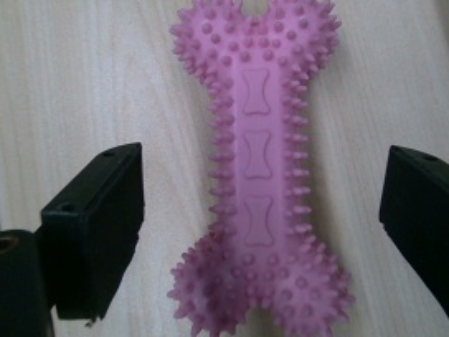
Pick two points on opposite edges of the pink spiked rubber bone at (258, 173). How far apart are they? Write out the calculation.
Actual span ≈ 9.4 cm
Edge pixels: (256, 19), (260, 306)
Span in the image = sqrt((260 - 256)^2 + (306 - 19)^2) = 287 px
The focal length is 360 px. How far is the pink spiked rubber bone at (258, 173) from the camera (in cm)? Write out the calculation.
Depth = focal length * actual span / span in the image = 360 * 9.4 / 287 = 11.8 cm
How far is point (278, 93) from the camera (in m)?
0.118
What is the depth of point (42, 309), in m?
0.050
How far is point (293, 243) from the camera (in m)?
0.112
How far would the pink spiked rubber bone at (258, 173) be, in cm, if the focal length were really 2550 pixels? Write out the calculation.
Depth = focal length * actual span / span in the image = 2550 * 9.4 / 287 = 83.5 cm
